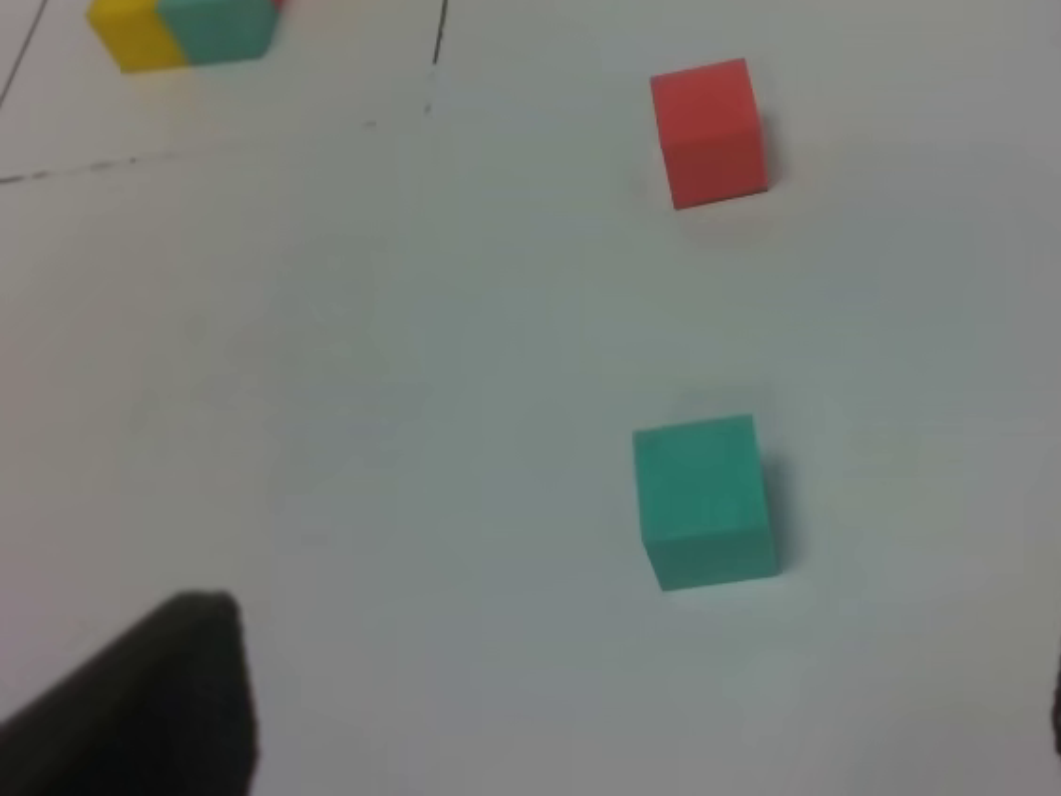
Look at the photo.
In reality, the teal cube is 40 millimeters wide.
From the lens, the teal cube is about 349 millimeters away.
